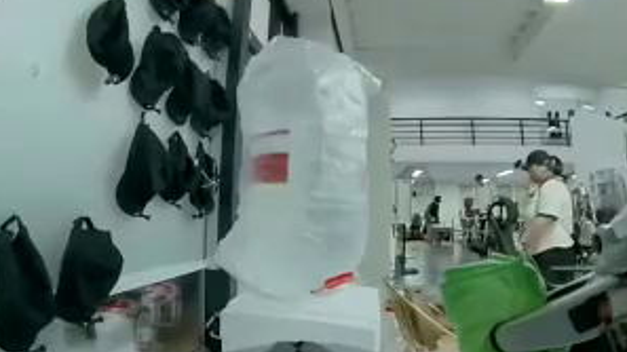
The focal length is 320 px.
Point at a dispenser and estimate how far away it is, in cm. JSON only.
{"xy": [298, 327], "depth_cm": 48.9}
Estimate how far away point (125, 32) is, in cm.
71.4
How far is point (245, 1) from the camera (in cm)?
142.3
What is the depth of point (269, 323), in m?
0.501
